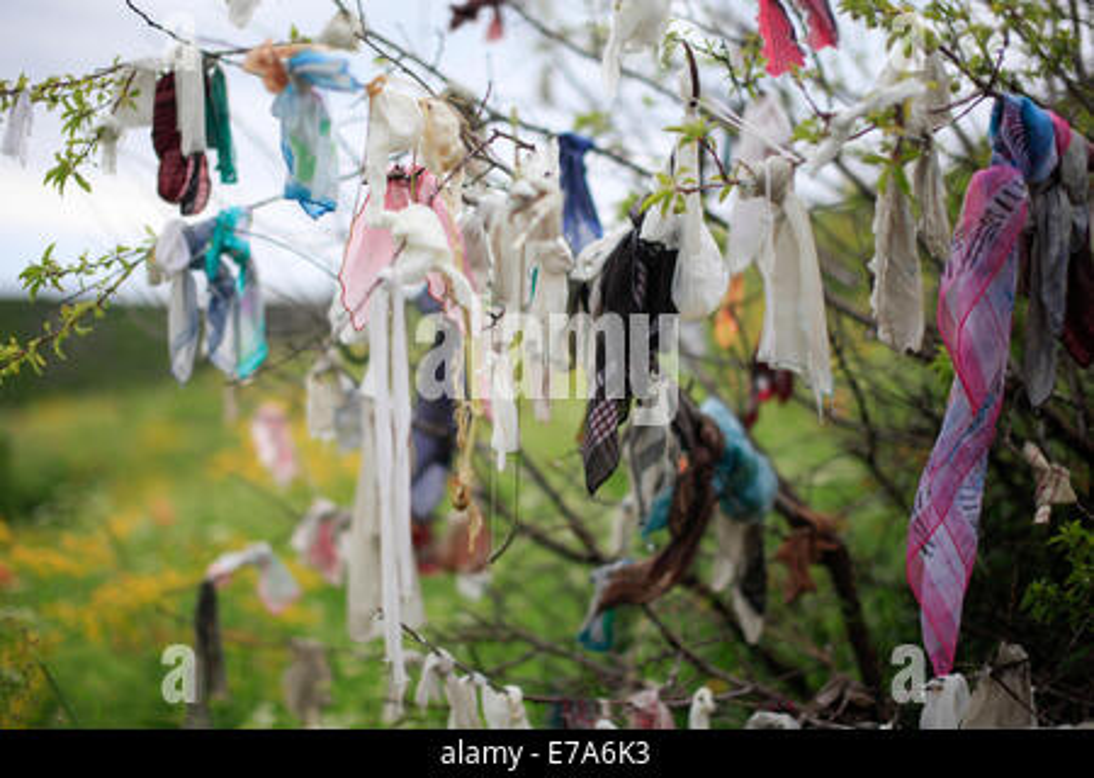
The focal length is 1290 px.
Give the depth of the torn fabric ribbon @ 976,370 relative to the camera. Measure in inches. roughly 56.9 in
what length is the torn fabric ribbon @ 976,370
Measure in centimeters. roughly 65.0 cm
